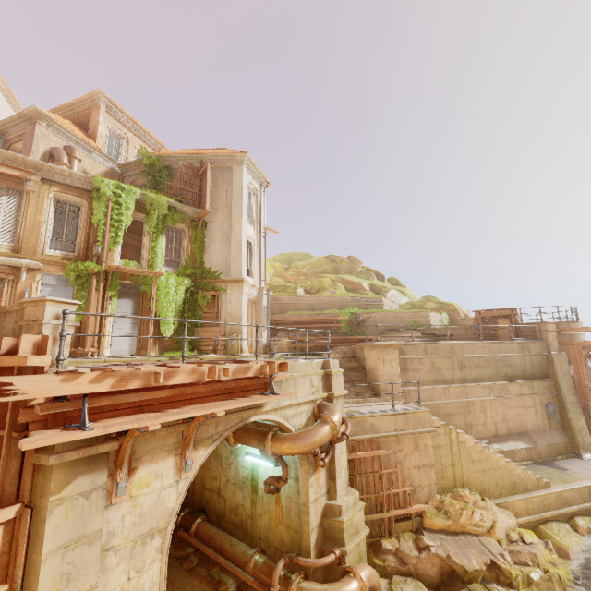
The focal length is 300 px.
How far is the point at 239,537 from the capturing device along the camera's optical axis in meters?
9.44

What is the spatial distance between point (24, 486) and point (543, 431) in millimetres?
20717

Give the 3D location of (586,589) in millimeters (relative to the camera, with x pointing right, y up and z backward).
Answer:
(9043, -9129, -9172)

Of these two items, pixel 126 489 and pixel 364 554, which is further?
pixel 364 554

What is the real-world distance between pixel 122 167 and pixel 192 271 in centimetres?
948

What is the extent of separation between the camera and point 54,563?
3801 millimetres

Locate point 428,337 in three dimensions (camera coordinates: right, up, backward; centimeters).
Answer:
(905, -287, -2017)

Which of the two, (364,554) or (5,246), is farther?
(5,246)

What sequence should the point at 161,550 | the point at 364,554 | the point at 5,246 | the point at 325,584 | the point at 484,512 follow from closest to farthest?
1. the point at 161,550
2. the point at 325,584
3. the point at 364,554
4. the point at 484,512
5. the point at 5,246

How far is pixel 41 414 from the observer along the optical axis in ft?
12.0

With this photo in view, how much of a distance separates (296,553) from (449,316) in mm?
22753

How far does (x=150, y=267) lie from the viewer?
16.5 m

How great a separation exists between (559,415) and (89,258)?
25.8m

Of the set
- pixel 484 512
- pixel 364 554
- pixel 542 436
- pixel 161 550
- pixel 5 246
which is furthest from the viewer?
pixel 542 436

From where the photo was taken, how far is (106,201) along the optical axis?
49.7ft

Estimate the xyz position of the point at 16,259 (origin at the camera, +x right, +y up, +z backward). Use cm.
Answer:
(-1171, 149, -1239)

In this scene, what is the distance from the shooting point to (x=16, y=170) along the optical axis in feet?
43.0

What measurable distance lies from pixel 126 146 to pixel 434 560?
91.4 feet

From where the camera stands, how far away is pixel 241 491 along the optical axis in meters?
9.66

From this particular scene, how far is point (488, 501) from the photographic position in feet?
34.6

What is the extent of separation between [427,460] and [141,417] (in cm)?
1013

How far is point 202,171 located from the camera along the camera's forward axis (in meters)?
18.7

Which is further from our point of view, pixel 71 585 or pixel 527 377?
pixel 527 377
